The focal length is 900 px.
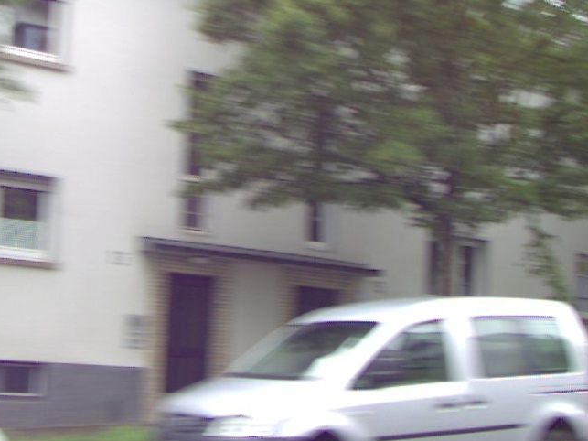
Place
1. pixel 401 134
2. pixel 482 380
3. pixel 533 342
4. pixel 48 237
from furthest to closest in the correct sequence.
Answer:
pixel 48 237 > pixel 401 134 > pixel 533 342 > pixel 482 380

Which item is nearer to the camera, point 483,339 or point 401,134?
point 483,339

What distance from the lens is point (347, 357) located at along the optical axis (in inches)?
305

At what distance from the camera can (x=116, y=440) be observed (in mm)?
9382

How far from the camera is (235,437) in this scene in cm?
711

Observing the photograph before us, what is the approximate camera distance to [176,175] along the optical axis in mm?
14045

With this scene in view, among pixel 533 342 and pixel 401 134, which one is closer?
pixel 533 342

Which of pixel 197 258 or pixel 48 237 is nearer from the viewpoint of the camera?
pixel 48 237

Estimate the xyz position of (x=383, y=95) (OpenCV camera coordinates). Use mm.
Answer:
(956, -1365, 11161)

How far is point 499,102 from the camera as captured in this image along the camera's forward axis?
15.8 meters

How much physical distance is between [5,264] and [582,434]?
291 inches

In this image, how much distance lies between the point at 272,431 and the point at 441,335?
1.97 m

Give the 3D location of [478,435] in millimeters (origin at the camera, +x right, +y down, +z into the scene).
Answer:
(1567, 1824, 8398)

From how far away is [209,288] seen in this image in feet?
47.0

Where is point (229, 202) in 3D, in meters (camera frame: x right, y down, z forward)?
(-1.05, -0.27, 14.61)

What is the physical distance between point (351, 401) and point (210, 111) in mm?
4835

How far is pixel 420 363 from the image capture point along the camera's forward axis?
862cm

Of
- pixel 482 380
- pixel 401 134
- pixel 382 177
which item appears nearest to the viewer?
pixel 482 380

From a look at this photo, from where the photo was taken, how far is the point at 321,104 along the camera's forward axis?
42.5ft

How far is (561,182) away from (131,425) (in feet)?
23.1

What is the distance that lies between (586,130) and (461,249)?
3447 millimetres

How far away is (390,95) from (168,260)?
430 centimetres

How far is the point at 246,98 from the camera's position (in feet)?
36.3
